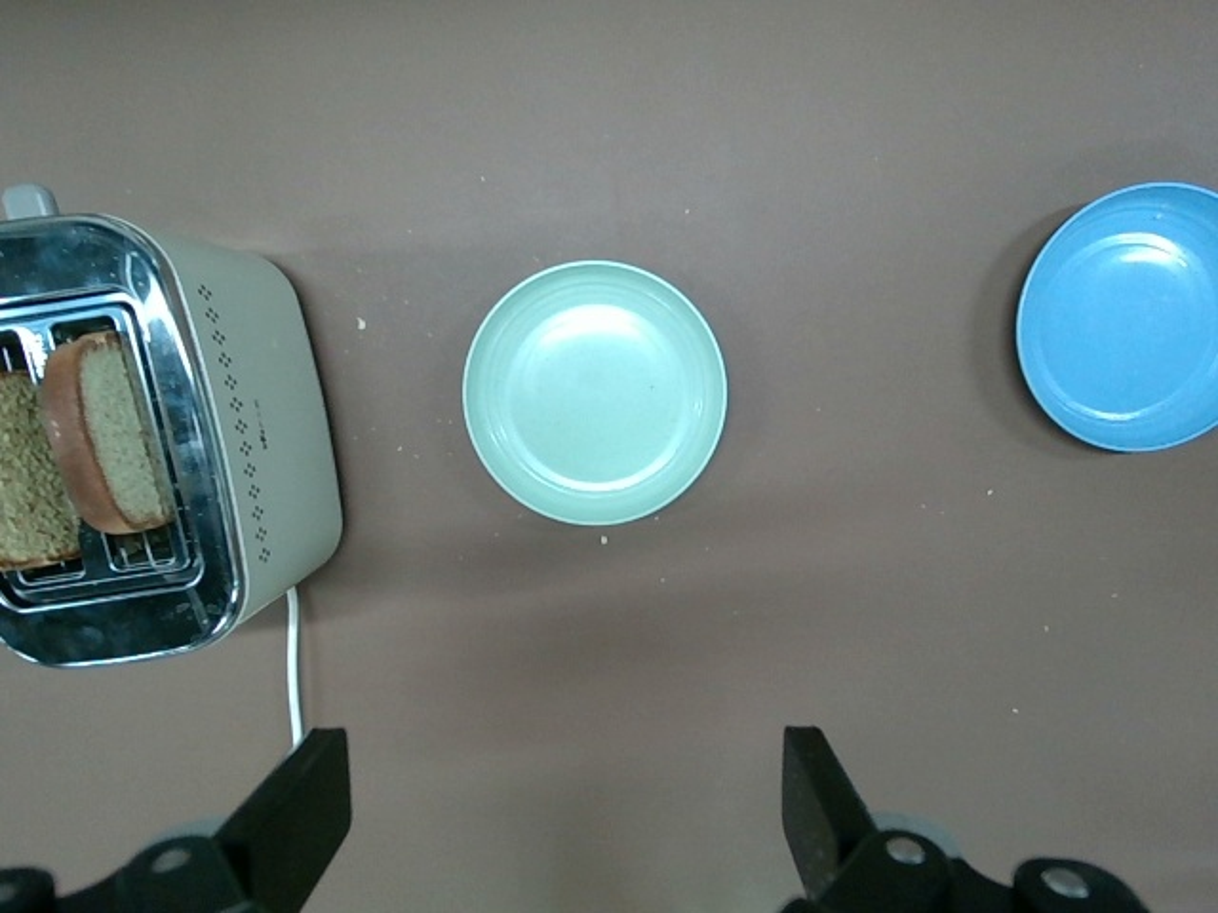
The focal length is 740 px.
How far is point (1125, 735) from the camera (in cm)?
62.5
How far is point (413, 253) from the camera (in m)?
0.561
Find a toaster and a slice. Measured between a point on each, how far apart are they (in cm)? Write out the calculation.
Toaster: at (204, 314), depth ≈ 41.6 cm
Slice: at (96, 419), depth ≈ 36.2 cm
Difference in the image plane ≈ 6.7 cm
Depth difference = 41.6 − 36.2 = 5.4 cm
Distance = √(difference in the image plane² + depth difference²) = √(6.7² + 5.4²) = 8.6 cm
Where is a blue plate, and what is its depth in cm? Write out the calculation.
Position in the image: (1118, 305)
Edges: (1117, 193), (1117, 449)
Size in the image = 449 − 193 = 256 px
Actual size ≈ 19.3 cm
Depth = focal length × actual size / size in the image = 740 × 19.3 / 256 = 55.8 cm
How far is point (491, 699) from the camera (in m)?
0.617
